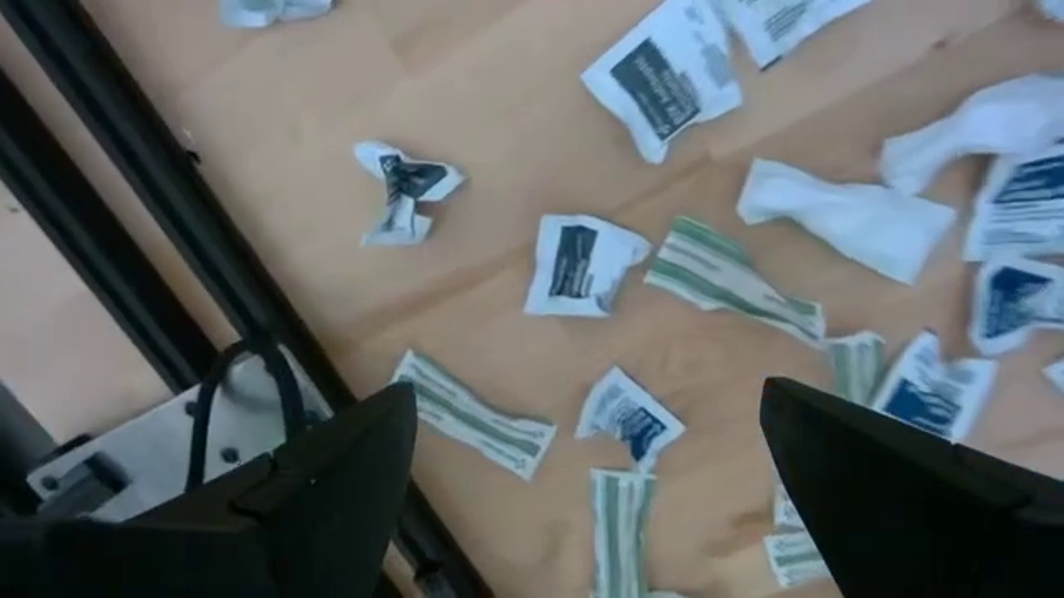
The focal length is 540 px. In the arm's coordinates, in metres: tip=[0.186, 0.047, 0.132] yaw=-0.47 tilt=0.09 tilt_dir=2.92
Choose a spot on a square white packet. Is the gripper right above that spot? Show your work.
Square white packet: at (581, 268)
Going straight down, the gripper lands at: (587, 231)
Error right in the image ≈ -0.003 m
Error up in the image ≈ -0.017 m
Image right, in the arm's axes = (cos(yaw), sin(yaw)) = (cos(-0.47), sin(-0.47)) = (0.892, -0.453)
Image up, in the arm's axes = (-sin(yaw), cos(yaw)) = (0.453, 0.892)
Move = error right * image right + error up * image up = -0.003 * (0.892, -0.453) + (-0.017) * (0.453, 0.892) = (-0.010, -0.014) m
New position = tip + move = (0.186, 0.047) + (-0.010, -0.014) = (0.176, 0.033) m
Distance to move = sqrt((-0.010)^2 + (-0.014)^2) = 0.017 m
Lined up (within 0.02 m)? 0.017 < 0.02, so yes
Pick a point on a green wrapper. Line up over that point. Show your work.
Green wrapper: at (732, 288)
Going straight down, the gripper lands at: (587, 231)
Error right in the image ≈ 0.065 m
Error up in the image ≈ -0.024 m
Image right, in the arm's axes = (cos(yaw), sin(yaw)) = (cos(-0.47), sin(-0.47)) = (0.892, -0.453)
Image up, in the arm's axes = (-sin(yaw), cos(yaw)) = (0.453, 0.892)
Move = error right * image right + error up * image up = 0.065 * (0.892, -0.453) + (-0.024) * (0.453, 0.892) = (0.047, -0.051) m
New position = tip + move = (0.186, 0.047) + (0.047, -0.051) = (0.233, -0.004) m
Distance to move = sqrt(0.047^2 + (-0.051)^2) = 0.069 m
Already lined up (within 0.02 m)? 0.069 >= 0.02, so no
